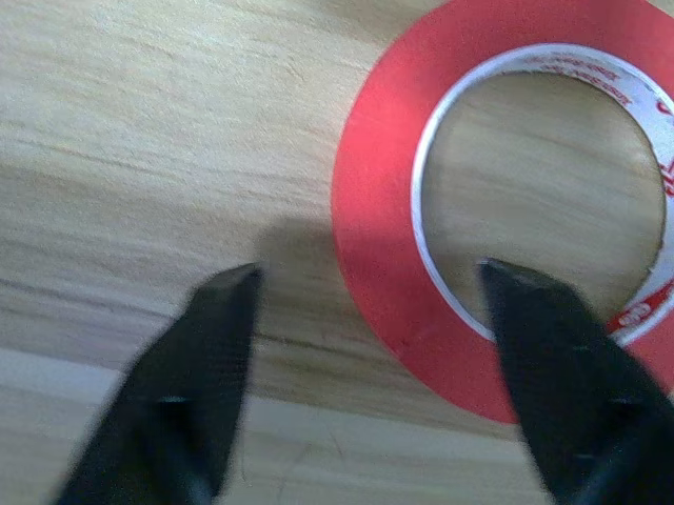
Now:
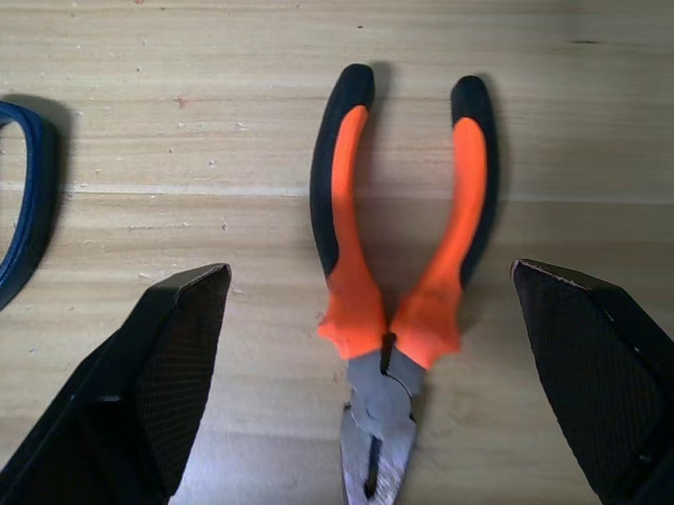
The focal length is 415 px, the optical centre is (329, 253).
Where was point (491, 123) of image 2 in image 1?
out of view
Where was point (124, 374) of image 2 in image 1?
on the gripper
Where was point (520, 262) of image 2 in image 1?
on the gripper
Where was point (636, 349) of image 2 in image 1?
on the gripper
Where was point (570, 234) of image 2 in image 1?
out of view
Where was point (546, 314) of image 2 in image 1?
on the gripper
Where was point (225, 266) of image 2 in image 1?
on the gripper
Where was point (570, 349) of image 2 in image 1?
on the gripper
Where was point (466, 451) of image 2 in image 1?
out of view
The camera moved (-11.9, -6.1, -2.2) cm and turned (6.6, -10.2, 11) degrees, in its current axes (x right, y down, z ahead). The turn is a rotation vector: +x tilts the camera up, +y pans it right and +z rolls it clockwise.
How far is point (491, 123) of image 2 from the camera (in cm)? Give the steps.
Same point in image 1: out of view, so can't triangulate
Depth by eye ≈ 13.9 cm
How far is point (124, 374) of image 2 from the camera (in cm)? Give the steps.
Same point in image 1: it moves with the camera, so can't triangulate
Depth by eye ≈ 5.9 cm
